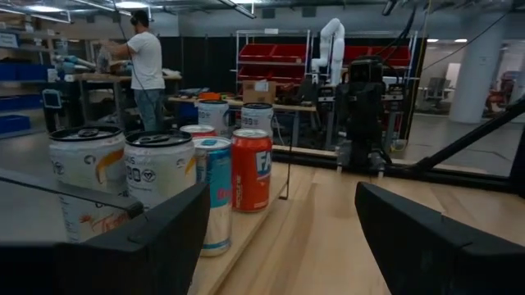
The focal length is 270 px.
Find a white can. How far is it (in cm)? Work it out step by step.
Location: (159, 151)
Edge pixels: (127, 172), (194, 167)
Span in pixels = √((194 - 127)² + (172 - 167)²) = 67 px
Real span ≈ 5.1 cm
Distance from the camera = focal length × real span / span in pixels = 270 × 5.1 / 67 = 20.6 cm
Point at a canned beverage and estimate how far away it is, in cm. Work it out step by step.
Location: (252, 142)
Edge pixels: (251, 129), (251, 211)
Span in pixels = 211 - 129 = 82 px
Real span ≈ 12.7 cm
Distance from the camera = focal length × real span / span in pixels = 270 × 12.7 / 82 = 41.8 cm
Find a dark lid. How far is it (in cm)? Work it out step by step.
Location: (174, 138)
Edge pixels: (126, 141), (191, 136)
Span in pixels = √((191 - 126)² + (141 - 136)²) = 65 px
Real span ≈ 5.1 cm
Distance from the camera = focal length × real span / span in pixels = 270 × 5.1 / 65 = 21.2 cm
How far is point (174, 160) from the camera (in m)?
0.208
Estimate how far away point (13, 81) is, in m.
3.750
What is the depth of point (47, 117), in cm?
338.8
